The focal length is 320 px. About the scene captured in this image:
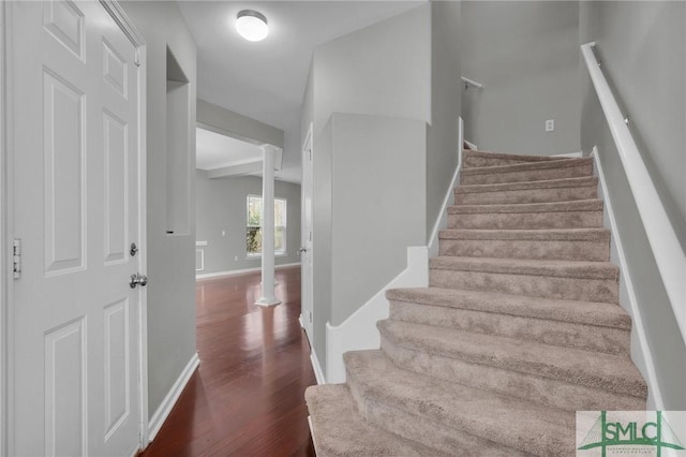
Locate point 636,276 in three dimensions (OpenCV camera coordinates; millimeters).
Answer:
(1227, 200, 1331)

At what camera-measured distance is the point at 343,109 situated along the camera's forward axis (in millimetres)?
2527

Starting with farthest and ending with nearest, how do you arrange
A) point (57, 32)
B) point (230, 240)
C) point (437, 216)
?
point (230, 240)
point (437, 216)
point (57, 32)

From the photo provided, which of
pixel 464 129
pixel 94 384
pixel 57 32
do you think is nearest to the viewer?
pixel 57 32

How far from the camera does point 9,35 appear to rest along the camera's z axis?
2.77 feet

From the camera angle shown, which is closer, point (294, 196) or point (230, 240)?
point (230, 240)

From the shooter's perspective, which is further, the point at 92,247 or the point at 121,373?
the point at 121,373

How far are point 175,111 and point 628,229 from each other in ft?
9.42

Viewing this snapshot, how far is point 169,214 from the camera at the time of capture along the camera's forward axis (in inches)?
90.9

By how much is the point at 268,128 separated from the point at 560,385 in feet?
13.8

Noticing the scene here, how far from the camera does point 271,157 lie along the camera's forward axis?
4.65m

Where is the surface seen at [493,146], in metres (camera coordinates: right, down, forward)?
(1.92, -1.04, 4.05)

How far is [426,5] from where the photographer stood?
2236 mm

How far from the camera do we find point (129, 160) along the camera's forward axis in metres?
1.49

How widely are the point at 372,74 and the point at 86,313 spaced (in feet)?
7.41

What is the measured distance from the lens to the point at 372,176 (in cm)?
203

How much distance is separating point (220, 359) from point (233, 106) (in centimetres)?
277

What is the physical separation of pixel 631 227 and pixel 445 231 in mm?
1015

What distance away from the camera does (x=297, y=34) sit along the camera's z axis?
8.12 ft

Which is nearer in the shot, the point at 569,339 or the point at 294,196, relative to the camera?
the point at 569,339

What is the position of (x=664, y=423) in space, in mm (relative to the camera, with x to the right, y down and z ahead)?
(1000, 606, 991)

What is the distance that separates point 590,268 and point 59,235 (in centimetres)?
221

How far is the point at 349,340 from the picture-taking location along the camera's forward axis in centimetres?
197
